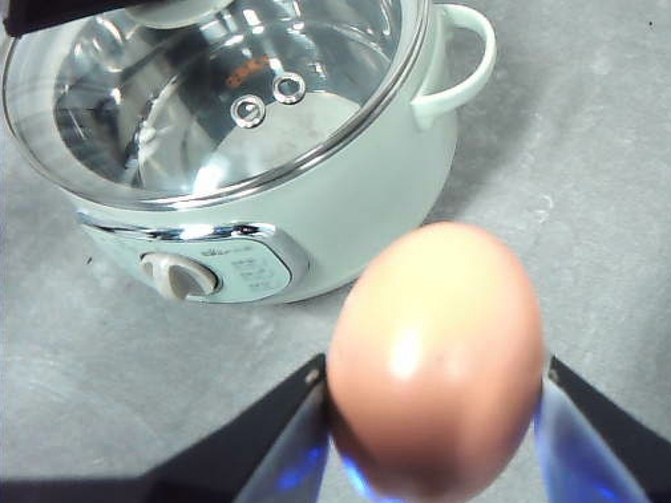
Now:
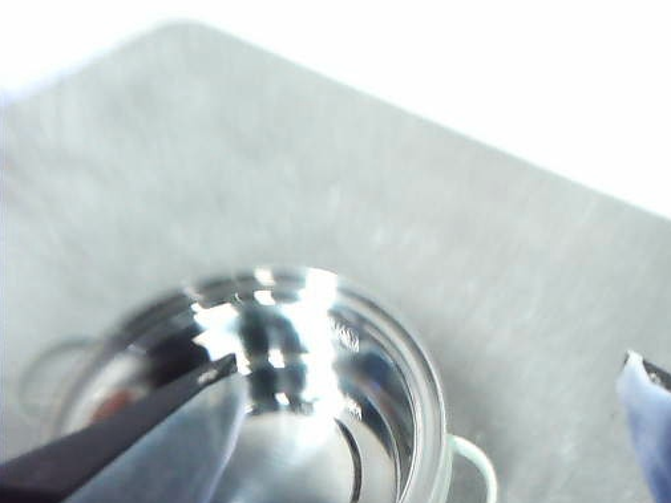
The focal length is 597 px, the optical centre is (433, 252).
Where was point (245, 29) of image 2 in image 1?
out of view
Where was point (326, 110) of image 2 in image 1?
out of view
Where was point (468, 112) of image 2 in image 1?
out of view
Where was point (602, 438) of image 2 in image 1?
[631, 57]
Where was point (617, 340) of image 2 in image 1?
out of view
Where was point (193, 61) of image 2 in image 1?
out of view
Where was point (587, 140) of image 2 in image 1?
out of view
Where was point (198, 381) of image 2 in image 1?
on the gripper
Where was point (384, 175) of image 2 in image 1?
out of view
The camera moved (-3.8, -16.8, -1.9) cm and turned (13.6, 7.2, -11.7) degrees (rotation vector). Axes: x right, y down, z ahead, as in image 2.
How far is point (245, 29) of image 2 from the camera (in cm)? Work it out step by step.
Same point in image 1: out of view, so can't triangulate
Estimated depth ≈ 86.0 cm
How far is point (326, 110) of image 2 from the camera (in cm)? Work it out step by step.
Same point in image 1: out of view, so can't triangulate
Estimated depth ≈ 76.6 cm
